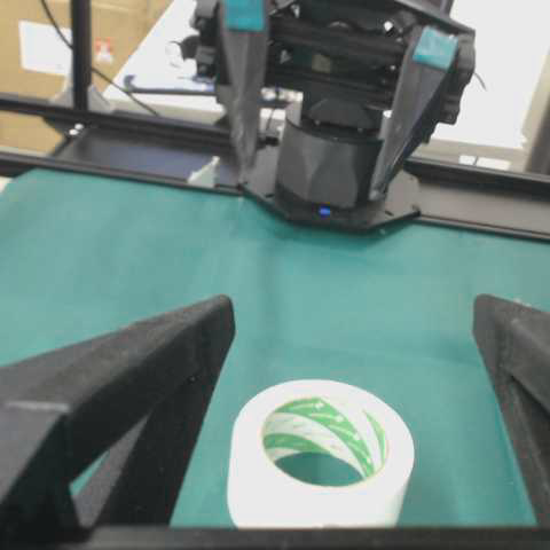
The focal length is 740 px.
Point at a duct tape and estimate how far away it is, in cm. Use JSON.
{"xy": [324, 417], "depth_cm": 46.6}
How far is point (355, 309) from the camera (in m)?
0.659
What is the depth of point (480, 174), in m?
0.960
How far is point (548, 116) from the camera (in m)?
3.135
